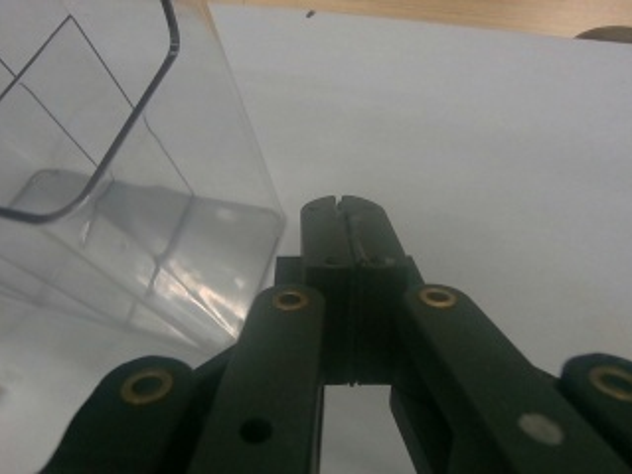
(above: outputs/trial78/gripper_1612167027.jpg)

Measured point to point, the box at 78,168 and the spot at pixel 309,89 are 12 cm apart.
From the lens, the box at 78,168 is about 20 cm away.
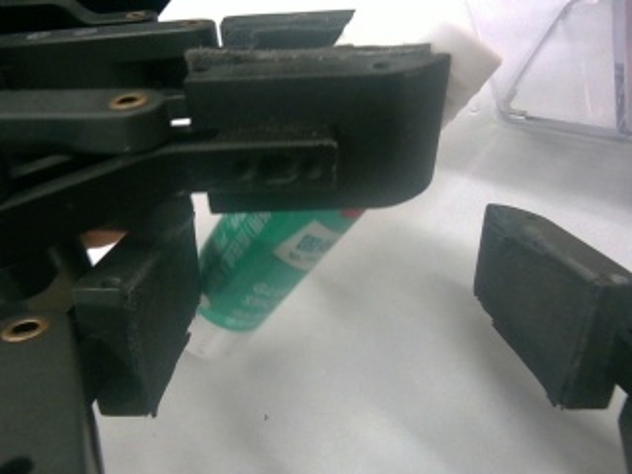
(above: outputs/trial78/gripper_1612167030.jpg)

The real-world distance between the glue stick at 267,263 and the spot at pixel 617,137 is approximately 12 cm.
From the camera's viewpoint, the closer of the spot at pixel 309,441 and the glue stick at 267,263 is the glue stick at 267,263.
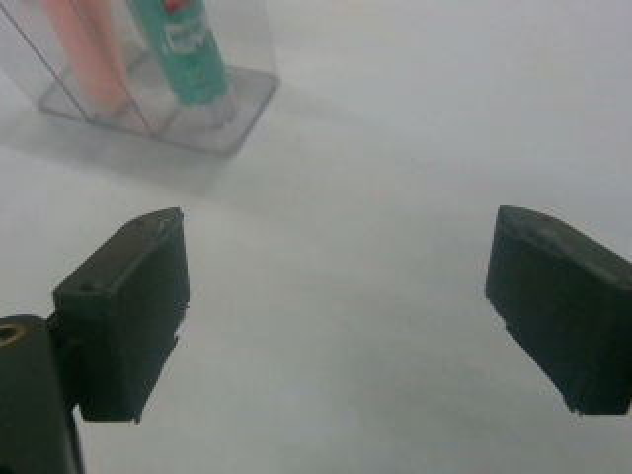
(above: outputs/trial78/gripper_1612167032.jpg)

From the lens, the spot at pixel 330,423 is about 14 cm away.
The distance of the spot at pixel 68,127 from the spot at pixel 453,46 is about 20 cm.
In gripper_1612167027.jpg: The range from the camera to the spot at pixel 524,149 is 17 cm.
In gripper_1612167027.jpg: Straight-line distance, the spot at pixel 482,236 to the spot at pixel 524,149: 4 cm.
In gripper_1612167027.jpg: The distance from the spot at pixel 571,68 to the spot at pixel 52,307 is 23 cm.
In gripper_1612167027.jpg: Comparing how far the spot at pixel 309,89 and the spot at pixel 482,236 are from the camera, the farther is the spot at pixel 309,89.
